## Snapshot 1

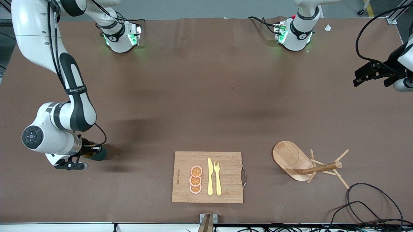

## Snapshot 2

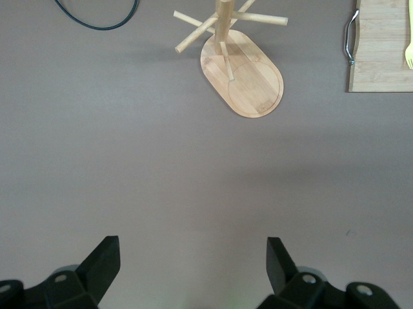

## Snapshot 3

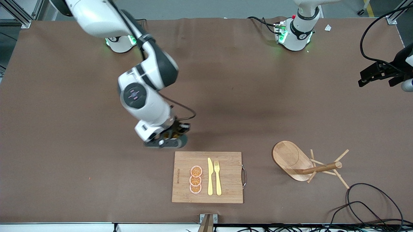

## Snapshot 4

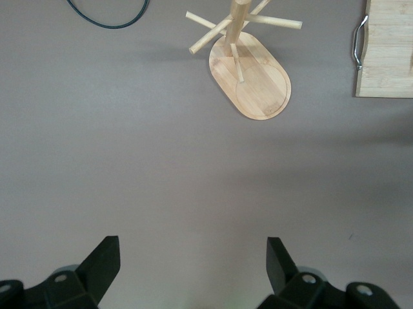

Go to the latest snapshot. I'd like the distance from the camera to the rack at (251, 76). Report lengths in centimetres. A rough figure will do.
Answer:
It's roughly 58 centimeters from the lens.
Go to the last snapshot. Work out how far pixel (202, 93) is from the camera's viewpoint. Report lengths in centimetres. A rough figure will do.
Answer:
59 centimeters or so.
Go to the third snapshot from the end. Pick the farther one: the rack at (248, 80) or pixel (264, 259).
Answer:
The more distant is pixel (264, 259).
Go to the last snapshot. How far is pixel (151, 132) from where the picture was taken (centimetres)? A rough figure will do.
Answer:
About 61 centimeters from the camera.
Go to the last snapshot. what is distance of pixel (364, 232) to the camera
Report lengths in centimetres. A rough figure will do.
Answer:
65 centimeters or so.
